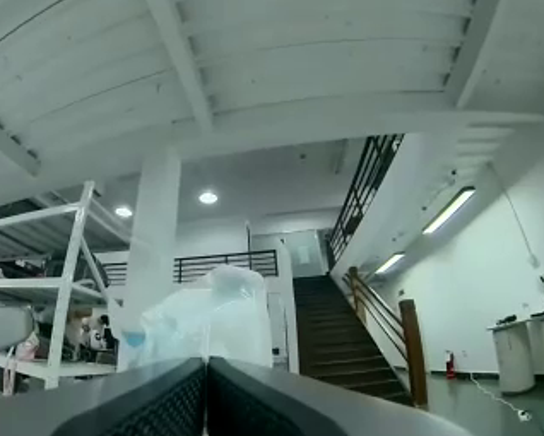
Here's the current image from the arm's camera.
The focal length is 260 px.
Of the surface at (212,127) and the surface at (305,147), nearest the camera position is the surface at (212,127).
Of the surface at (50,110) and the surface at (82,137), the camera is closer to the surface at (50,110).
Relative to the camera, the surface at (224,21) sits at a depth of 1.36 m.
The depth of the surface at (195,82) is 1.55 m.
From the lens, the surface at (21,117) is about 1.49 m away.
